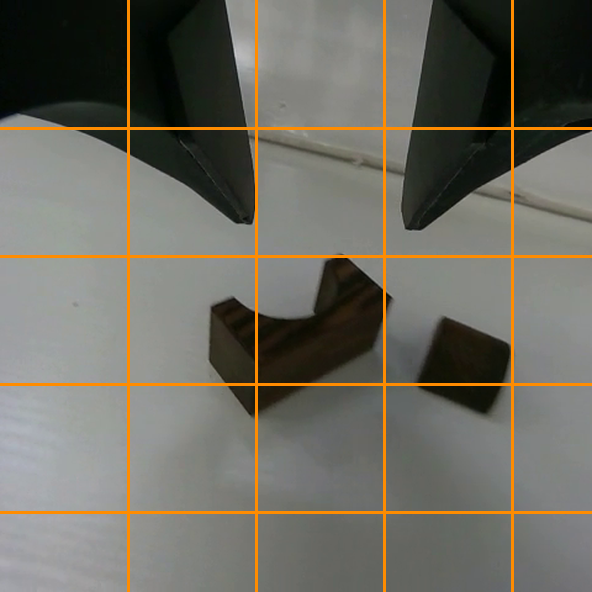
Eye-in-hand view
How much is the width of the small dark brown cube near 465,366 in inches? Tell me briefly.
Approximately 1.2 inches.

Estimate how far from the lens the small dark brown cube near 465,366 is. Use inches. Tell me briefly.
7.2 inches.

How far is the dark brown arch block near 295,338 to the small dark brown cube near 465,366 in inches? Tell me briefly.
Best guess: 2.7 inches.

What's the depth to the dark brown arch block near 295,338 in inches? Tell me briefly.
It's roughly 6.1 inches from the lens.

